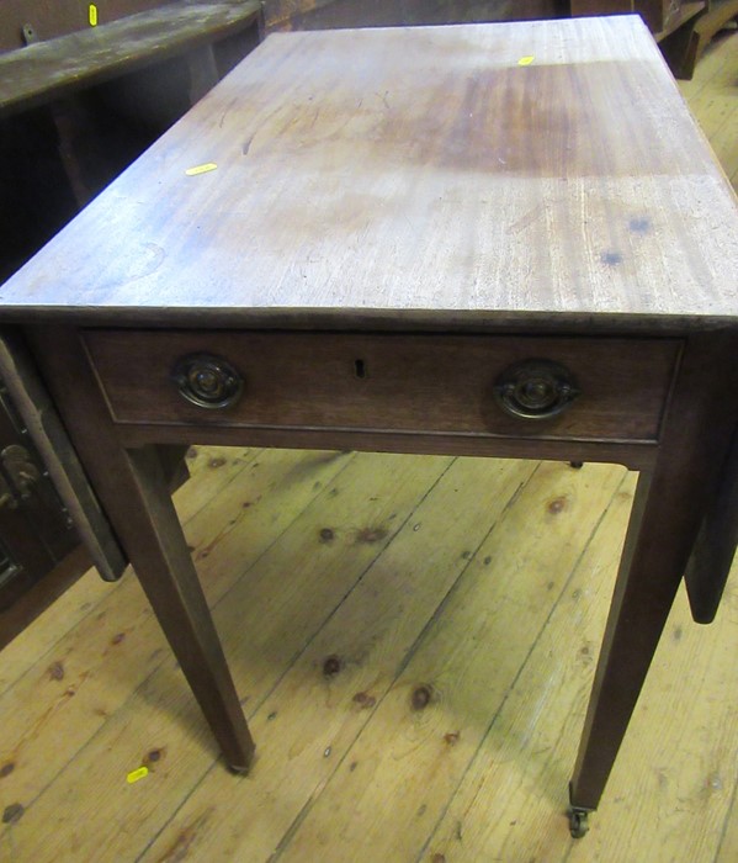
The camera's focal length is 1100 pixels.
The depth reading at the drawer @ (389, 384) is 896 mm.
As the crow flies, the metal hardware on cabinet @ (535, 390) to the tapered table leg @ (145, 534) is 408 mm.
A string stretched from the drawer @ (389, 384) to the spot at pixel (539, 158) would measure 282 mm.
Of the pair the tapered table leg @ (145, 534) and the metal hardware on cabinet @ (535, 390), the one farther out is the tapered table leg.
